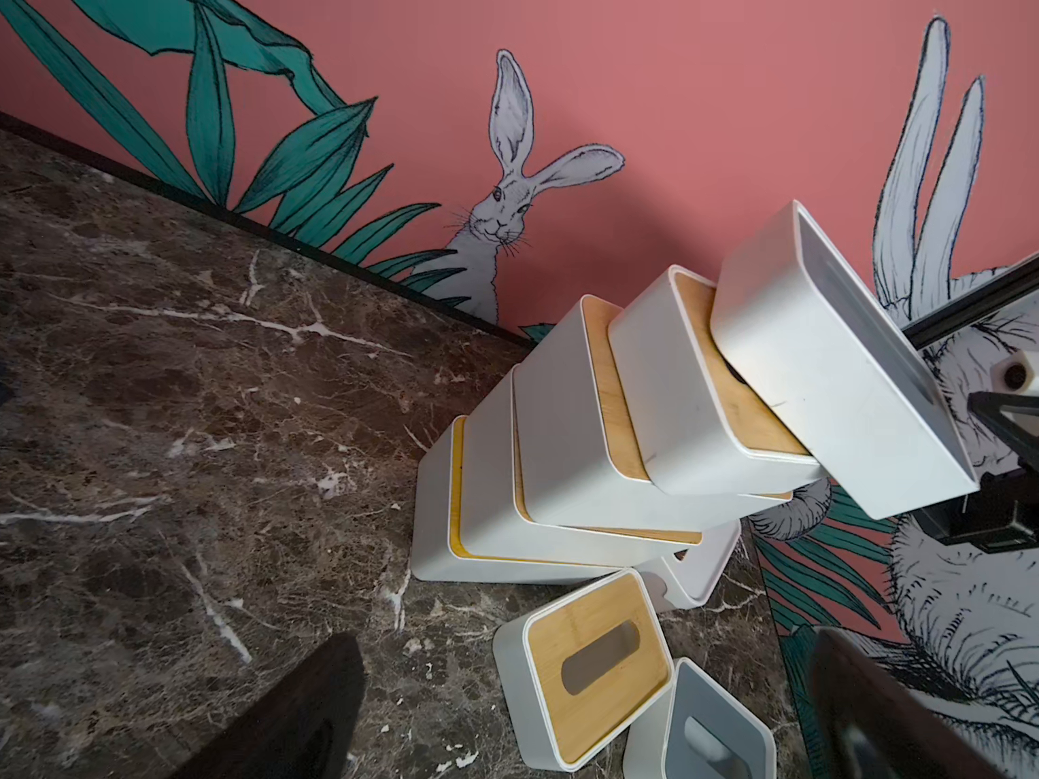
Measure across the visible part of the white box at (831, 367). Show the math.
Physical size ≈ 18.7 cm
Edges: (737, 248), (937, 501)
Size in the image = √((937 - 737)² + (501 - 248)²) = 323 px
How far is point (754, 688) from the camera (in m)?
0.660
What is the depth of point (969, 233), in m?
0.621
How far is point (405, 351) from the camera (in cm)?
54.8
